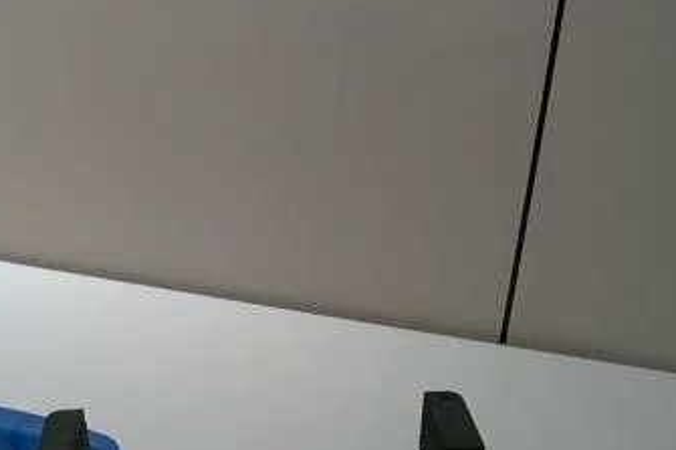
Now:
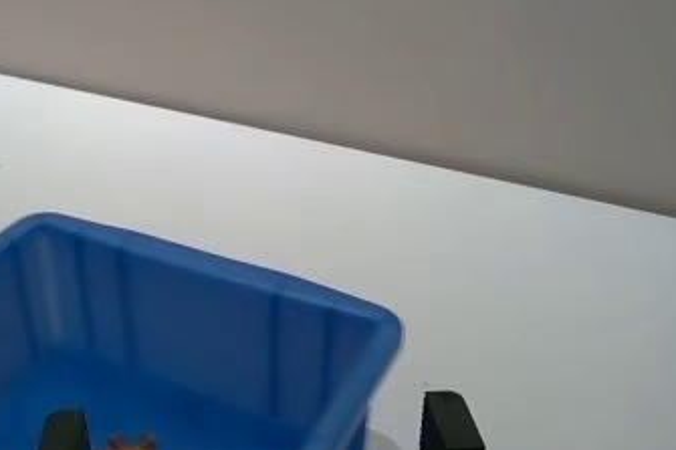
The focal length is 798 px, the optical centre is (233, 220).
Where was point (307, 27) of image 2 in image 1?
[78, 177]
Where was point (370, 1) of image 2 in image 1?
[129, 154]
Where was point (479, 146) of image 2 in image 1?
[233, 274]
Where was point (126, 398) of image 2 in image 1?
out of view
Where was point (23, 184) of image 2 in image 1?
out of view
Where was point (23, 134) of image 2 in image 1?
out of view
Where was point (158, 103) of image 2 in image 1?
out of view
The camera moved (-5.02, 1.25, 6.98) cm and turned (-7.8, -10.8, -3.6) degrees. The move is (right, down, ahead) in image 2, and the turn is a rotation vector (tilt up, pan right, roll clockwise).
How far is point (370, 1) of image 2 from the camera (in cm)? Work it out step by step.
Match in image 1: (129, 154)
Lens distortion: small
Corrected for the turn = (129, 154) rotated by (7.8, 10.8, 3.6) degrees = (287, 41)
Disparity in x = 287 − 370 = -83 px
Pixels from centre = 287 − 233 = 54 px
Depth = (focal length × move right − pixels from centre × move ahead) / disparity = (798 × (-5.02) − 54 × 6.98) / (-83) = (-4005.96 − 376.92) / (-83) = -4382.88 / (-83) = 52.8 cm
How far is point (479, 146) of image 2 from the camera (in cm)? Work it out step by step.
Match in image 1: (233, 274)
Lens distortion: small
Corrected for the turn = (233, 274) rotated by (7.8, 10.8, 3.6) degrees = (385, 170)
Disparity in x = 385 − 479 = -94 px
Pixels from centre = 385 − 233 = 152 px
Depth = (focal length × move right − pixels from centre × move ahead) / disparity = (798 × (-5.02) − 152 × 6.98) / (-94) = (-4005.96 − 1060.96) / (-94) = -5066.92 / (-94) = 53.9 cm
